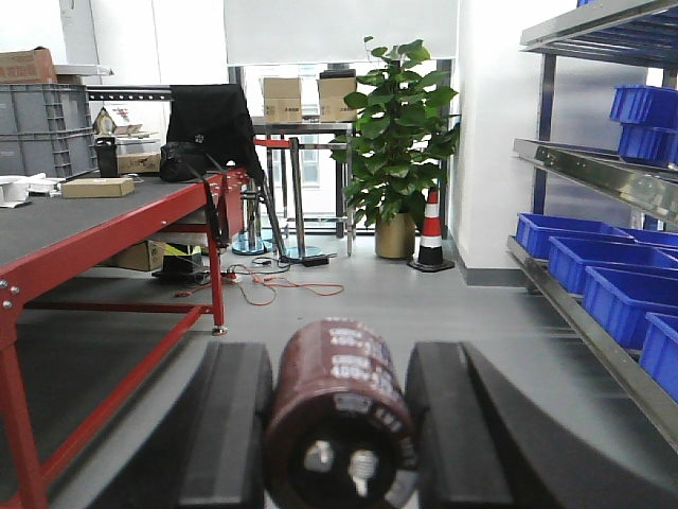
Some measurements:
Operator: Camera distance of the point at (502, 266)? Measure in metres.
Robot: Approx. 2.86 metres
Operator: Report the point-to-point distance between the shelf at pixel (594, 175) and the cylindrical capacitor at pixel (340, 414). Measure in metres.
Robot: Approx. 1.90 metres
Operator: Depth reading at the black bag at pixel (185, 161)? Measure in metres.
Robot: Approx. 2.29 metres
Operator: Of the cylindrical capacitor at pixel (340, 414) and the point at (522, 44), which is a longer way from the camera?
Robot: The point at (522, 44)
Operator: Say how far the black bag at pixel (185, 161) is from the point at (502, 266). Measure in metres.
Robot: Approx. 1.71 metres
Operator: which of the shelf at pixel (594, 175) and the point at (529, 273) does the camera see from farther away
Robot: The point at (529, 273)
